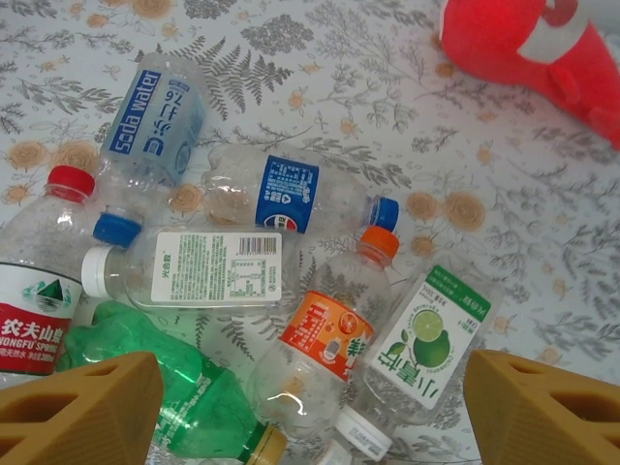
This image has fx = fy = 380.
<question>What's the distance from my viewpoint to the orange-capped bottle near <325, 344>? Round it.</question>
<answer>Roughly 25 centimetres.</answer>
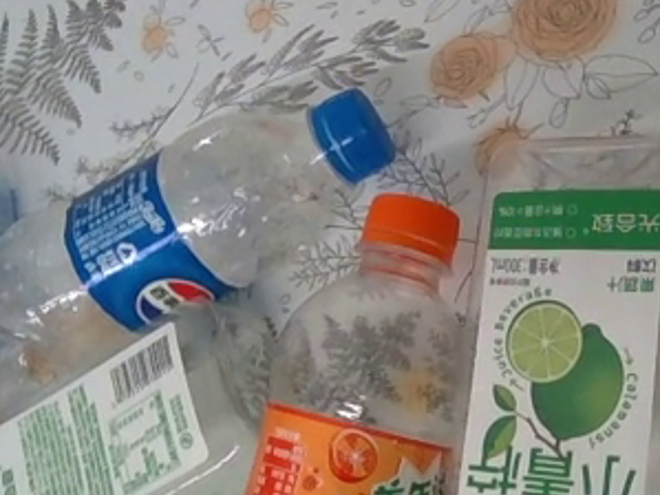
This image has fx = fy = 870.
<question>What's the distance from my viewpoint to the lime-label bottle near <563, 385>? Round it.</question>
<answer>Roughly 23 centimetres.</answer>
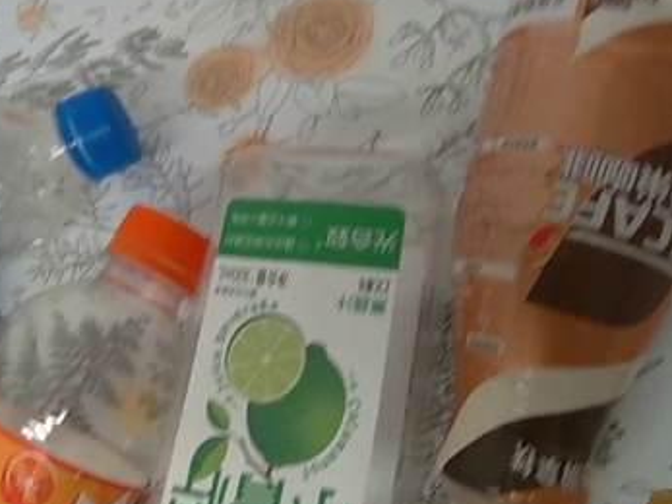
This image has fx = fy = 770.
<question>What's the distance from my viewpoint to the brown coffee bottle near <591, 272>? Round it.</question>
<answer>Roughly 17 centimetres.</answer>
